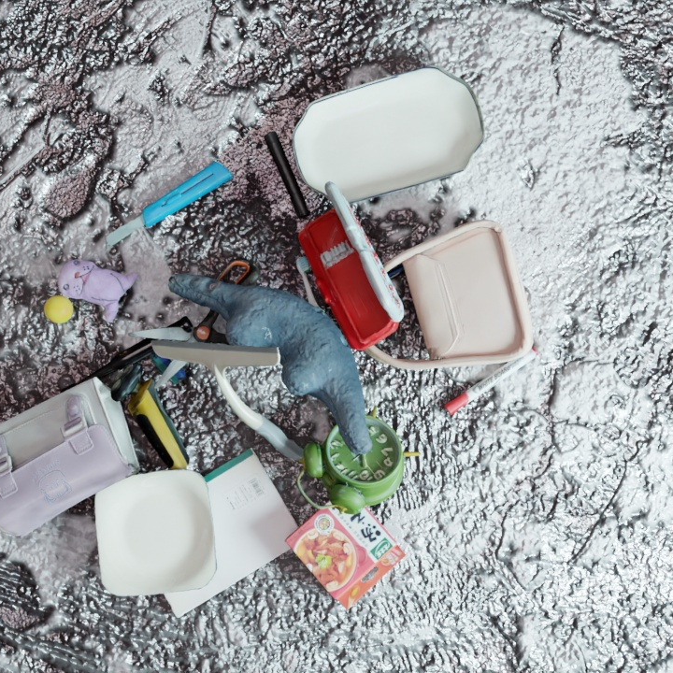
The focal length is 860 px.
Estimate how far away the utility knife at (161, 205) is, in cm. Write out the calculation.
Opposite edges: (106, 242), (226, 167)
Actual size across the line of sight ≈ 20.5 cm
Size in the image = sqrt((226 - 106)^2 + (242 - 167)^2) = 142 px
Distance = focal length * actual size / size in the image = 860 * 20.5 / 142 = 124.2 cm
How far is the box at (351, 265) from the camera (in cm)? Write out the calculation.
Opposite edges: (325, 184), (399, 322)
Actual size across the line of sight ≈ 20.6 cm
Size in the image = sqrt((399 - 325)^2 + (322 - 184)^2) = 157 px
Distance = focal length * actual size / size in the image = 860 * 20.6 / 157 = 112.8 cm
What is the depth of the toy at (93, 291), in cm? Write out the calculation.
Opposite edges: (61, 267), (120, 299)
Actual size across the line of sight ≈ 9.7 cm
Size in the image = sqrt((120 - 61)^2 + (299 - 267)^2) = 67 px
Distance = focal length * actual size / size in the image = 860 * 9.7 / 67 = 124.5 cm
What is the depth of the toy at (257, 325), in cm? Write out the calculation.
Opposite edges: (173, 275), (371, 448)
Actual size across the line of sight ≈ 34.7 cm
Size in the image = sqrt((371 - 173)^2 + (448 - 275)^2) = 263 px
Distance = focal length * actual size / size in the image = 860 * 34.7 / 263 = 113.5 cm
